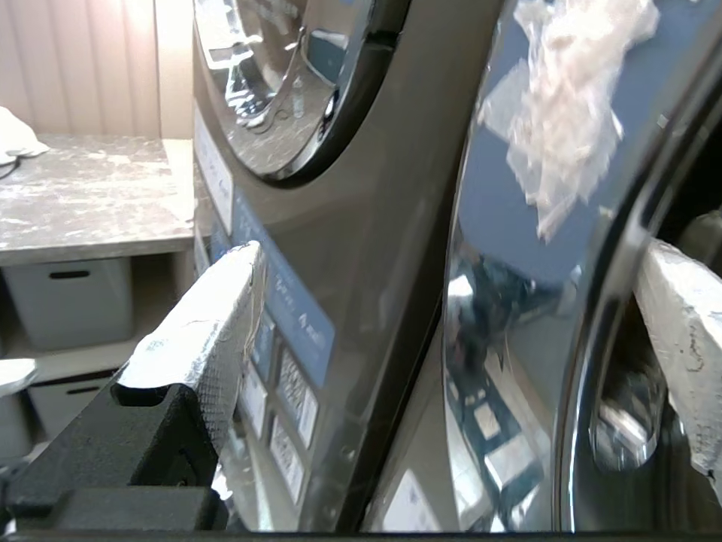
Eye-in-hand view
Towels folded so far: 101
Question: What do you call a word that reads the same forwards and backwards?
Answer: A word that reads the same in both directions is called a palindrome.

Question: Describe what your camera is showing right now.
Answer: Two dark, shiny front-loading laundry machines fill much of the view between your silver-wrapped gripper fingers, with a crumpled translucent wad against the right one's door and a marbled counter with grey bins beneath it on the left.

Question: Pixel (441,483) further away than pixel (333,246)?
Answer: No.

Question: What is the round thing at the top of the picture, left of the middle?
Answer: It is the round glass door of a front-loading laundry machine.

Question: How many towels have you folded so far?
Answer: 101 towels.

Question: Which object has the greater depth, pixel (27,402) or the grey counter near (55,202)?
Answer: pixel (27,402)

